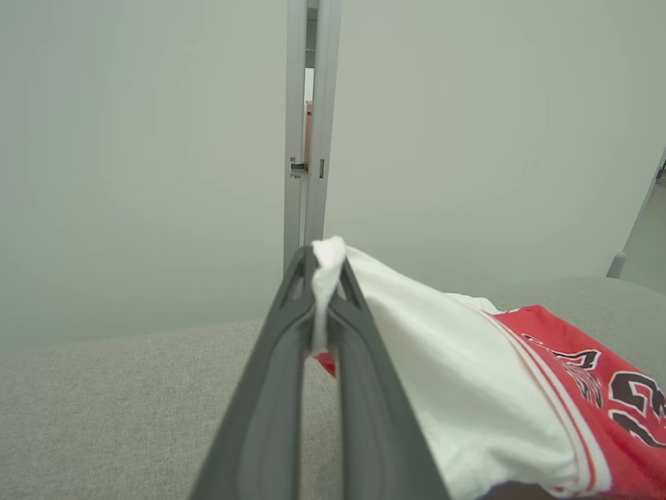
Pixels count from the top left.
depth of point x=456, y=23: 593 millimetres
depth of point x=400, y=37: 572 millimetres
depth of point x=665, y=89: 824 millimetres
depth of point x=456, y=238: 803 millimetres
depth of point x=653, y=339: 428 millimetres
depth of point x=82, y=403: 266 millimetres
